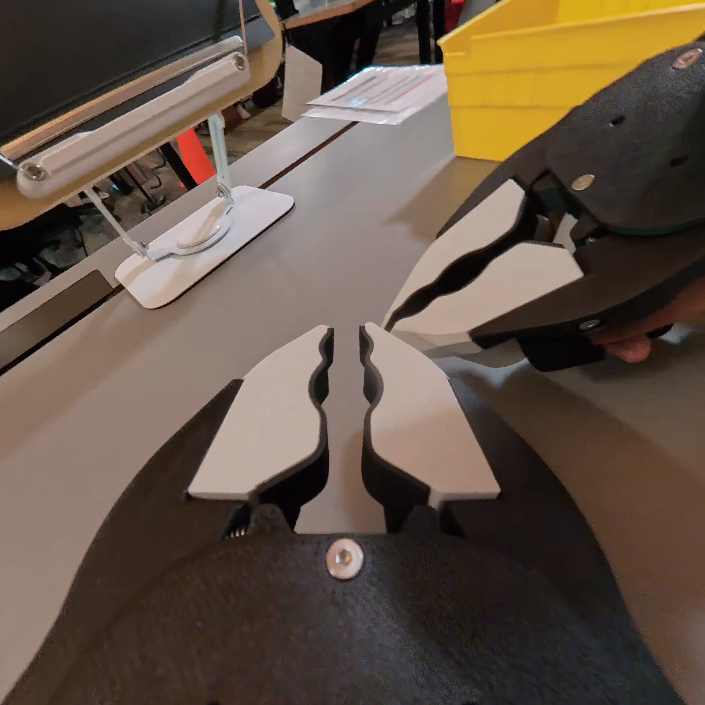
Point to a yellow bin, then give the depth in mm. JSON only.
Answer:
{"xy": [536, 88], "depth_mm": 252}

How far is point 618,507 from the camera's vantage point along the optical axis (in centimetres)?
13.4

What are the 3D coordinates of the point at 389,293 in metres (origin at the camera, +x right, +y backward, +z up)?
(0.030, -0.251, 0.049)

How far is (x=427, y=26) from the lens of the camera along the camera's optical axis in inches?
93.15

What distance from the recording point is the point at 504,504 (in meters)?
0.062

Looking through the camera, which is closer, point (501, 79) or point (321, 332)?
point (321, 332)

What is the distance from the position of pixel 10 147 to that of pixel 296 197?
263 millimetres

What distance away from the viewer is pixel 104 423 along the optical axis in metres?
0.248

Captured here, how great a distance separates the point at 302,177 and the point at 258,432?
453mm

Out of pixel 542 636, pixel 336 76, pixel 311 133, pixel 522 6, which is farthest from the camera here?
pixel 336 76

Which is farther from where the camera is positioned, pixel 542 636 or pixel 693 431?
pixel 693 431

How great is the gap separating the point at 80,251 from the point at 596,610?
11.728ft

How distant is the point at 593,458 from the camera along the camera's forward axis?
5.80 inches

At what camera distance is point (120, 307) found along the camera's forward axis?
352mm

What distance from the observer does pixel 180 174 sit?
1.684 meters

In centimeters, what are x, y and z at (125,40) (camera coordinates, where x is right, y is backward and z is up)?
(-17.7, -23.4, 24.3)

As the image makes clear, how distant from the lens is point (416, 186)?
33.9 centimetres

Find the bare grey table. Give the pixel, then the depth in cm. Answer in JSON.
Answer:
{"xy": [105, 401], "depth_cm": 26.4}

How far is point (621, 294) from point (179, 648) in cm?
12.6
